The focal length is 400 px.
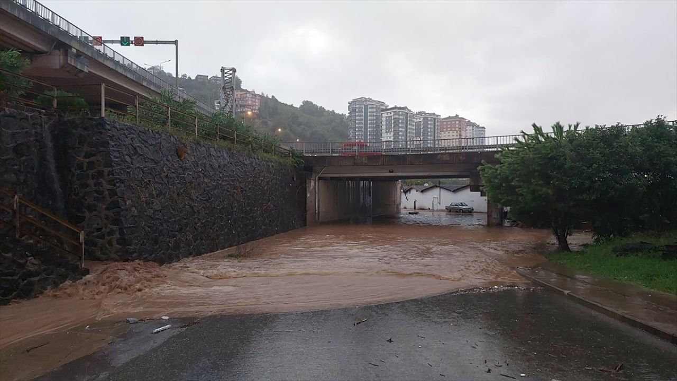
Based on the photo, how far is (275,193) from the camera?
24.0 m

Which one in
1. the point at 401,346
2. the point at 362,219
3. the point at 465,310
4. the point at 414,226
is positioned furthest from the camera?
the point at 362,219

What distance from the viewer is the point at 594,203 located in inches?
557

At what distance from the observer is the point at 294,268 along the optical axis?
1328 centimetres

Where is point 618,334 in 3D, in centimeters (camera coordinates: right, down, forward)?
(456, 234, 658)

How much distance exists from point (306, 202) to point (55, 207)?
66.7 feet

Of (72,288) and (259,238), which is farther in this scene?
(259,238)

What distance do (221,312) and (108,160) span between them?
6.12 meters

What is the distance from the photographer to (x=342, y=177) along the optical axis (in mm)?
33562

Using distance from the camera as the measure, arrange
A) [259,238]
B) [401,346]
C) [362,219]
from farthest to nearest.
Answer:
1. [362,219]
2. [259,238]
3. [401,346]

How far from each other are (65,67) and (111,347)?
22823 mm

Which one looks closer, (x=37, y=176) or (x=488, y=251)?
(x=37, y=176)

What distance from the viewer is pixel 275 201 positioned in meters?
24.0

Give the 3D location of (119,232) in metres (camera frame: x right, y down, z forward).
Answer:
(-6.14, 1.18, 11.34)

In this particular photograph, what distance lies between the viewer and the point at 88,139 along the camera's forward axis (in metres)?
11.3

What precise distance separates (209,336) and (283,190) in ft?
62.8

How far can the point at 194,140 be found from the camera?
1590cm

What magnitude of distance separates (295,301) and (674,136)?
13.4 m

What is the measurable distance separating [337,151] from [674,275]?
25543 millimetres

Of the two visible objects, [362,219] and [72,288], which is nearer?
[72,288]

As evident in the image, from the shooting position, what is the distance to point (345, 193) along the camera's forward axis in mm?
39938

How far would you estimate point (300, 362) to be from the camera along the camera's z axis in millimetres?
5465

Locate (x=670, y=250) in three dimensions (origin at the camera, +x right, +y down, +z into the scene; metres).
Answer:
(9.52, 1.72, 11.58)
